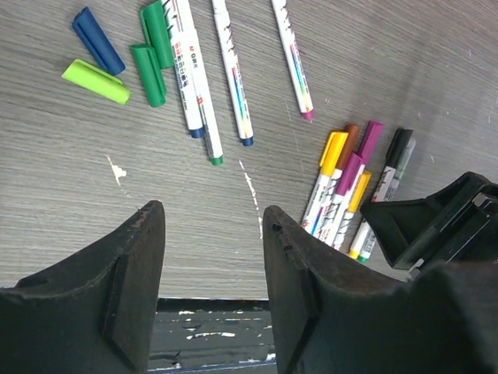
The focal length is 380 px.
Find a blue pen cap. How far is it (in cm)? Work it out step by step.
Pixel: (89, 32)
Edges: (78, 14), (116, 73)
Apparent size = sqrt((116 - 78)^2 + (73 - 14)^2) = 70 px
Actual size ≈ 3.9 cm
Distance = focal length * actual size / apparent size = 380 * 3.9 / 70 = 21.2 cm
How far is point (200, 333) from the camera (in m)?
0.343
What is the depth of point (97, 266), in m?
0.083
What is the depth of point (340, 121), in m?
0.342
